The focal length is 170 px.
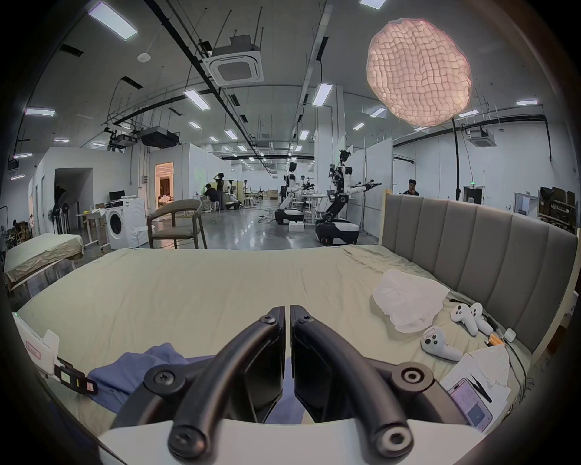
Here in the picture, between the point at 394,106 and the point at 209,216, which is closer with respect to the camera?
the point at 394,106

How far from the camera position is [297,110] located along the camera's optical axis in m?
5.83

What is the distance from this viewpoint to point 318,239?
2.98m

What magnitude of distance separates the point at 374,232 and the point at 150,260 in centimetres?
324.4

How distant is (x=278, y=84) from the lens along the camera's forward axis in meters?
4.83

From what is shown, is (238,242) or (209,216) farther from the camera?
(209,216)

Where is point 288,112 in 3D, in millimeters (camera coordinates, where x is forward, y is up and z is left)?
(6659, 5512, 121)

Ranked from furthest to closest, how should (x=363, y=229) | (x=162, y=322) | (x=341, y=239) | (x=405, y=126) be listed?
1. (x=405, y=126)
2. (x=363, y=229)
3. (x=341, y=239)
4. (x=162, y=322)

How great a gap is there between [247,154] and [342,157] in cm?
630.7

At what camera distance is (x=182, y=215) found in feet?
19.67

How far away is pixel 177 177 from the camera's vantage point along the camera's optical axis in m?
6.11

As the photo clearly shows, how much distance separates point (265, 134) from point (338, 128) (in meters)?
3.78

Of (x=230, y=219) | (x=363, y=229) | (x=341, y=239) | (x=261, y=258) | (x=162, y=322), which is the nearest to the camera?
(x=162, y=322)

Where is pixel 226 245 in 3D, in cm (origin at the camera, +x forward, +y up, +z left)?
(269.7, -21.3, 106.3)

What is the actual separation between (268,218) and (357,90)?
19.697ft

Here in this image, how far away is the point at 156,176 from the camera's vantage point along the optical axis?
597.0 cm

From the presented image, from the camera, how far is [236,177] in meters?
7.47

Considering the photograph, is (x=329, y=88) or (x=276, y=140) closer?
(x=329, y=88)

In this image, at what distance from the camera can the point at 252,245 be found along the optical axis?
2.76 metres

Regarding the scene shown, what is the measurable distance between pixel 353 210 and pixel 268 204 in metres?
4.27

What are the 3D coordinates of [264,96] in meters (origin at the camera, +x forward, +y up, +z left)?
(5.445, 5.483, 1.066)

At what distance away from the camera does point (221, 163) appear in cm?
712.9

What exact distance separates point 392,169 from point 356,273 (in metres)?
2.35
